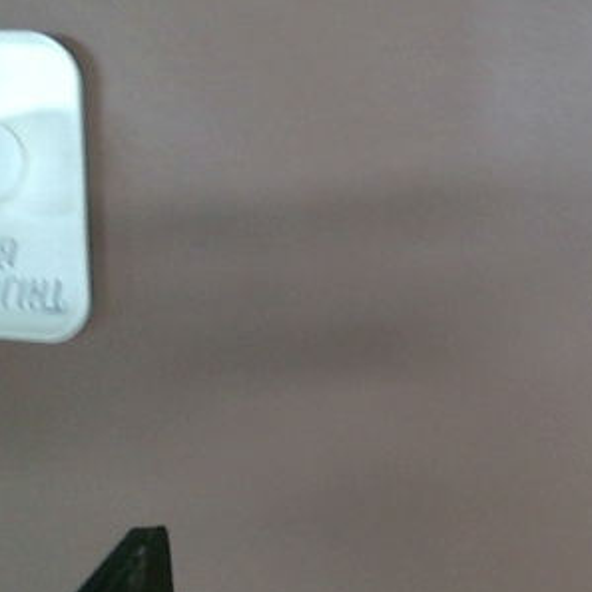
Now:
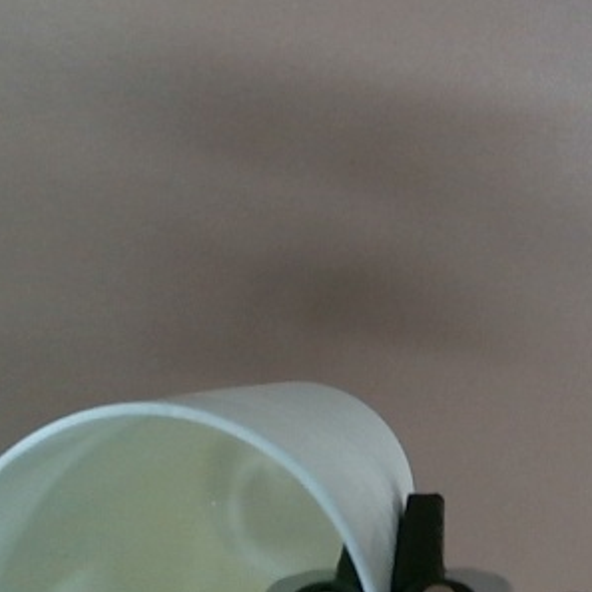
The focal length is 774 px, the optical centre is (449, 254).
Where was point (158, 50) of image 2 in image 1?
[451, 18]
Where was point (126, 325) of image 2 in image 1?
[471, 214]
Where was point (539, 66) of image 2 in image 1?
out of view
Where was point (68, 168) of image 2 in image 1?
[407, 117]
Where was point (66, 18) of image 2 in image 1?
[384, 16]
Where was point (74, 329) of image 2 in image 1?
[435, 228]
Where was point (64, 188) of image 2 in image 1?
[407, 131]
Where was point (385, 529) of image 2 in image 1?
on the gripper
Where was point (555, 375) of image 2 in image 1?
out of view
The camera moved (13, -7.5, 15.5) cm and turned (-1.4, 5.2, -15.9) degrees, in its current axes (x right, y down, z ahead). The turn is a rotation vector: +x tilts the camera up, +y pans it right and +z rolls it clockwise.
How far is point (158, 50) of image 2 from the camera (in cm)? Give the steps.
In image 1: (451, 18)
Lens distortion: small
With the camera's turn undone = (451, 18) rotated by (1.4, -5.2, 15.9) degrees = (449, -3)
Disparity in x = 449 - 158 = 291 px
Pixels from centre = 449 - 449 = 0 px
Depth = (focal length · move right - pixels from centre · move ahead) / disparity = (774 · 13 - 0 · 15.5) / 291 = (10062 - 0) / 291 = 10062 / 291 = 34.6 cm
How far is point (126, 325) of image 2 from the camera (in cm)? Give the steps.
In image 1: (471, 214)
Lens distortion: small
With the camera's turn undone = (471, 214) rotated by (1.4, -5.2, 15.9) degrees = (414, 193)
Disparity in x = 414 - 126 = 288 px
Pixels from centre = 414 - 449 = -35 px
Depth = (focal length · move right - pixels from centre · move ahead) / disparity = (774 · 13 - (-35) · 15.5) / 288 = (10062 - (-542.5)) / 288 = 10604.5 / 288 = 36.8 cm
